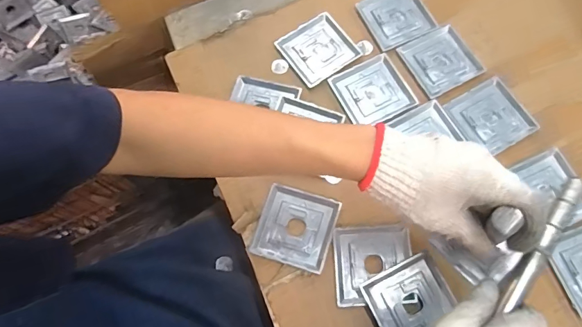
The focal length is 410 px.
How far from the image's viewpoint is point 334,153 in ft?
1.105

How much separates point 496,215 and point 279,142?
0.184 m

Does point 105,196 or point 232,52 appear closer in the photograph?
point 232,52

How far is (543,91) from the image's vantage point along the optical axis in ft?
1.712

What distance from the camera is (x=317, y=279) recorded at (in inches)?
18.38

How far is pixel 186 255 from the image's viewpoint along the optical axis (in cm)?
52.7

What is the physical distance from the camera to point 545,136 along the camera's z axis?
49.9 centimetres

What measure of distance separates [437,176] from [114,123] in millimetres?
252

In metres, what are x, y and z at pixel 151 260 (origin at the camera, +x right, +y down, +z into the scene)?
(-0.173, 0.122, 0.516)

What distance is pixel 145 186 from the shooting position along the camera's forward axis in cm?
109.1

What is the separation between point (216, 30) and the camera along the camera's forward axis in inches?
24.22

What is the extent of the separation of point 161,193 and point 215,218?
1.871ft

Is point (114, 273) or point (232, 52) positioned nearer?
point (114, 273)

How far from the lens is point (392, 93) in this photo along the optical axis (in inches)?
21.30

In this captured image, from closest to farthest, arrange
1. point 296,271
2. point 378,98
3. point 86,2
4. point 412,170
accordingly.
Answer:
point 412,170
point 296,271
point 378,98
point 86,2

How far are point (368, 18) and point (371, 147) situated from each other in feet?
1.034

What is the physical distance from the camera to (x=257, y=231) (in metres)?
0.497

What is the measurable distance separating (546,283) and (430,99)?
0.859 ft

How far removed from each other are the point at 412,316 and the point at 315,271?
0.118 meters

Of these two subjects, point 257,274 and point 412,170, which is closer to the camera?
point 412,170

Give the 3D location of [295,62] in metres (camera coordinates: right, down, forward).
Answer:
(0.008, -0.142, 0.574)

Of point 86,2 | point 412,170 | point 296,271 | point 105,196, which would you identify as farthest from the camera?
point 86,2

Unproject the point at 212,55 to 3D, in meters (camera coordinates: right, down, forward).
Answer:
(-0.111, -0.154, 0.592)
